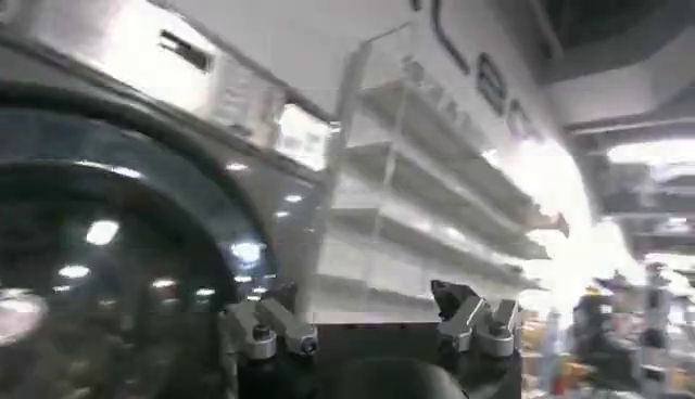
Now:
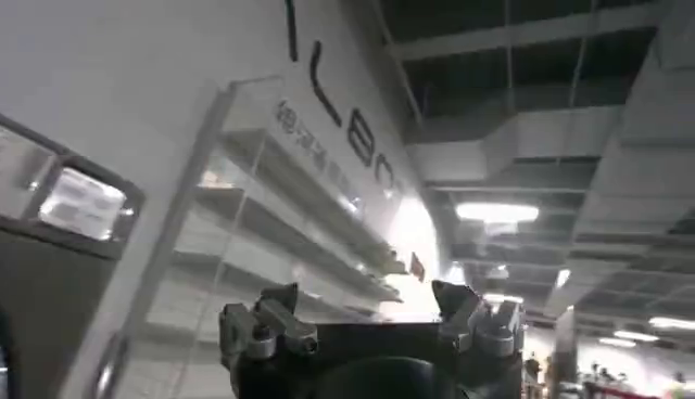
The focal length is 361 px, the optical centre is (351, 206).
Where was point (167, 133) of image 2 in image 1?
[314, 101]
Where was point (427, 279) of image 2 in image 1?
[572, 235]
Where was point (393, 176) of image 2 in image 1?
[529, 123]
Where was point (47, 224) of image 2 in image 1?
[280, 154]
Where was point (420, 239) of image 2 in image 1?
[565, 191]
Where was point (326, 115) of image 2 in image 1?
[453, 64]
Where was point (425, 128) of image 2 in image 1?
[566, 61]
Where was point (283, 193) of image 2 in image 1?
[420, 149]
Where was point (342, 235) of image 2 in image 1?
[481, 189]
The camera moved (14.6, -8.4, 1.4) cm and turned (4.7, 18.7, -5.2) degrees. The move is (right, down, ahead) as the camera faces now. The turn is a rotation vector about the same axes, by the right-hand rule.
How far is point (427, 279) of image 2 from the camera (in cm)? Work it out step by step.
Same point in image 1: (572, 235)
Lens distortion: small
Corrected for the turn = (572, 235) rotated by (-4.7, -18.7, 5.2) degrees = (430, 272)
Disparity in y = 272 - 279 = -7 px, too small to triangulate
Depth by eye ≈ 658.6 cm
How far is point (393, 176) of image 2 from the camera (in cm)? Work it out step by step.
Same point in image 1: (529, 123)
Lens distortion: small
Corrected for the turn = (529, 123) rotated by (-4.7, -18.7, 5.2) degrees = (402, 170)
Disparity in x = 402 - 393 = 9 px, too small to triangulate
Depth by eye ≈ 470.8 cm
